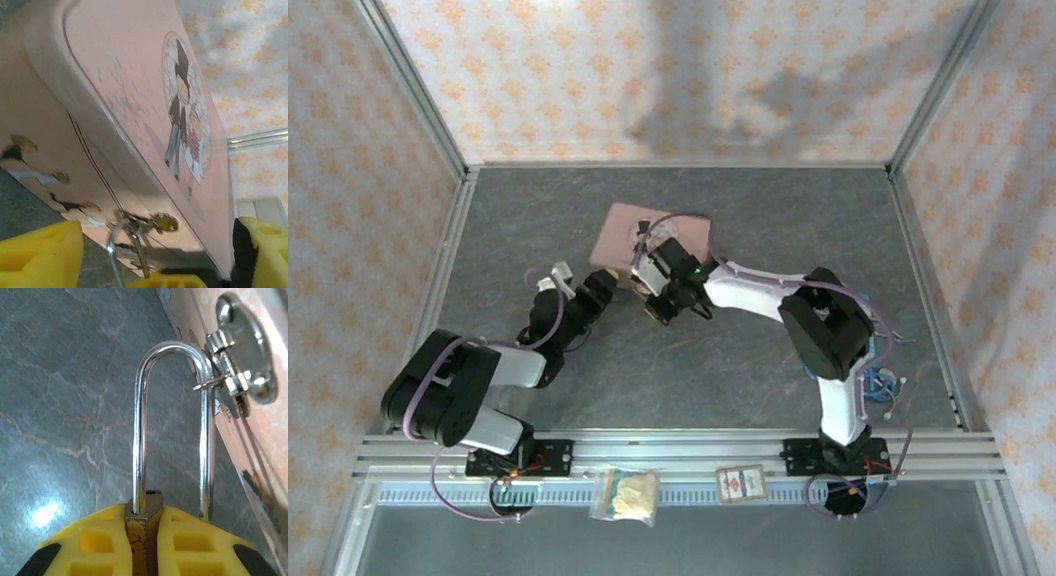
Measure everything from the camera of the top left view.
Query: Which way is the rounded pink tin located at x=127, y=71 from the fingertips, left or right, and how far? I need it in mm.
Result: left by 16
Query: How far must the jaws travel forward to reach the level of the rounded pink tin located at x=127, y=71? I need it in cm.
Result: 5.5
